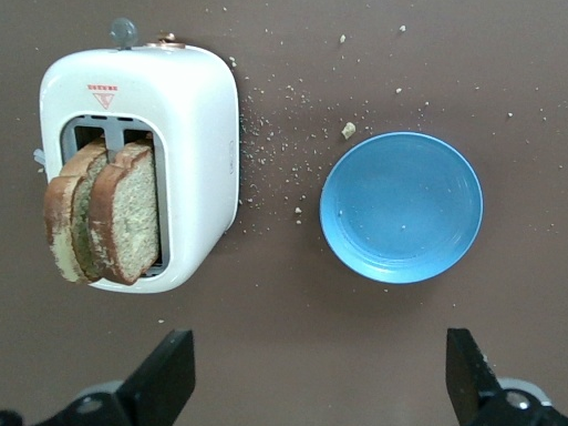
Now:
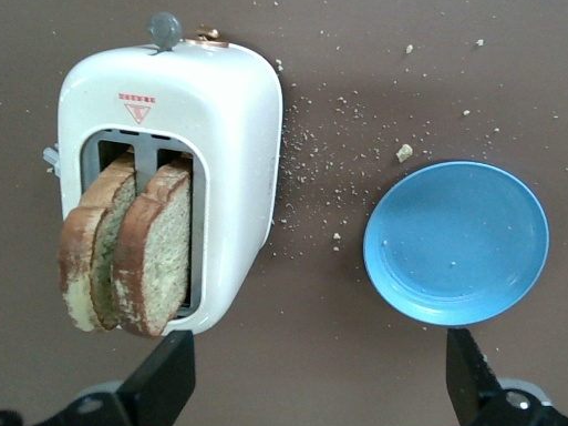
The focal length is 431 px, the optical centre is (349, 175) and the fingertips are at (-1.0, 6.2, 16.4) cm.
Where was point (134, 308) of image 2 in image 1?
[108, 253]
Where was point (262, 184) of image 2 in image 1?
[222, 161]
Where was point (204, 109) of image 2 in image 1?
[158, 93]
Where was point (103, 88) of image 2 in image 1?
[75, 81]
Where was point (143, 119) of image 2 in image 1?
[109, 104]
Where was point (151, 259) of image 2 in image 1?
[119, 213]
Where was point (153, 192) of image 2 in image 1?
[119, 161]
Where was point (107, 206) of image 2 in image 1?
[83, 175]
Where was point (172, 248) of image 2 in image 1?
[140, 209]
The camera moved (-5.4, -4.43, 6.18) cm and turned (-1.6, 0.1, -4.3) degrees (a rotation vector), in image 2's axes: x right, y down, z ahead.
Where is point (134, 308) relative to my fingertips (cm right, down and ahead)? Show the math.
Match in image 1: (108, 253)
Lens distortion: small
With the camera's turn undone = (108, 253) rotated by (1.6, -0.1, 4.3) degrees = (103, 222)
Shift in y = 222 - 308 = -86 px
Pixels from centre = 222 - 175 = 47 px
Depth = (focal length × move down - pixels from centre × move ahead) / shift = (431 × (-4.43) - 47 × 6.18) / (-86) = (-1909.33 - 290.46) / (-86) = -2199.79 / (-86) = 25.6 cm
Right of the camera ≈ -12.9 cm
Down from the camera ≈ 8.0 cm
Offset = (right, down, depth) - fingertips = (-12.9, 8.0, 25.6) - (-1.0, 6.2, 16.4) = (-11.9, 1.8, 9.2) cm
Between the fingers? no
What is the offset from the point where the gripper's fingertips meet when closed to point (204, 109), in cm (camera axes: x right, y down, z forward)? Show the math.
Match in image 1: (158, 93)
Lens distortion: small
With the camera's turn undone = (158, 93) rotated by (1.6, -0.1, 4.3) degrees = (163, 66)
Shift in y = 66 - 109 = -43 px
Pixels from centre = 66 - 175 = -109 px
Depth = (focal length × move down - pixels from centre × move ahead) / shift = (431 × (-4.43) - (-109) × 6.18) / (-43) = (-1909.33 - (-673.62)) / (-43) = -1235.71 / (-43) = 28.7 cm
Right of the camera = (x - centre x) × depth / focal length = (204 - 349) × 28.7 / 431 = -9.7 cm
Down from the camera = (y - centre y) × depth / focal length = (109 - 175) × 28.7 / 431 = -4.4 cm
Offset = (right, down, depth) - fingertips = (-9.7, -4.4, 28.7) - (-1.0, 6.2, 16.4) = (-8.7, -10.6, 12.3) cm
Between the fingers? no
